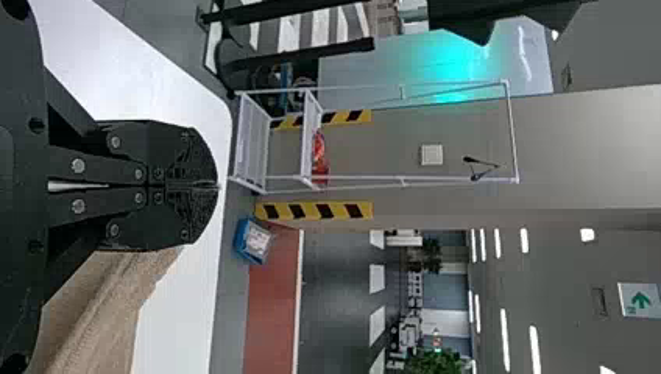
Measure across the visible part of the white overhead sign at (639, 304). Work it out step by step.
Physical size ≈ 22.0 cm
Opposite edges: (639, 284), (639, 317)
Size in pixels = 317 - 284 = 33 px
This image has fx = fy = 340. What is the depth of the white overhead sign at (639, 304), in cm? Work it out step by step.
Distance from the camera = focal length × physical size / size in pixels = 340 × 22.0 / 33 = 226.7 cm
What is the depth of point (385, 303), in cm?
824.4
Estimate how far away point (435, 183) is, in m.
1.958
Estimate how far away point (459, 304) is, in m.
13.549
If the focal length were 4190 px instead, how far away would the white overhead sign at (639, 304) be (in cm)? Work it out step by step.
Distance from the camera = focal length × physical size / size in pixels = 4190 × 22.0 / 33 = 2793.3 cm
